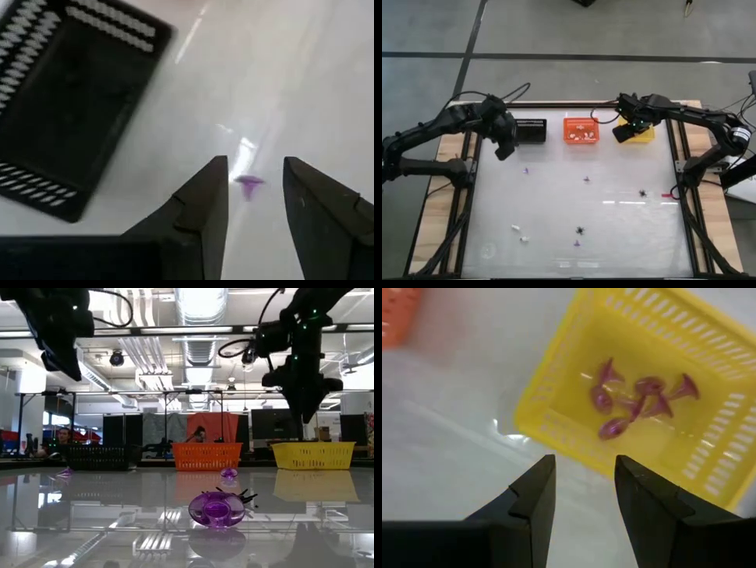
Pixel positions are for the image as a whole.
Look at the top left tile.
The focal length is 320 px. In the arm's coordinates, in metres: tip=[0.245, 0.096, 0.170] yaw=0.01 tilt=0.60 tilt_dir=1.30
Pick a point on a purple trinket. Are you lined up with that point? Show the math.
Purple trinket: at (248, 184)
Spot straight below the gripper: (203, 180)
Error right in the picture ≈ 0.041 m
Error up in the picture ≈ -0.003 m
Picture right, in the arm's axes = (cos(yaw), sin(yaw)) = (cos(0.01), sin(0.01)) = (1.000, 0.010)
Picture up, in the arm's axes = (-sin(yaw), cos(yaw)) = (-0.010, 1.000)
Move = error right · picture right + error up · picture up = 0.041 · (1.000, 0.010) + (-0.003) · (-0.010, 1.000) = (0.041, -0.003) m
Goal = tip + move = (0.245, 0.096) + (0.041, -0.003) = (0.286, 0.093) m
Length of the move = √(0.041² + (-0.003)²) = 0.041 m
Lined up (within 0.02 m)? 0.041 ≥ 0.02, so no
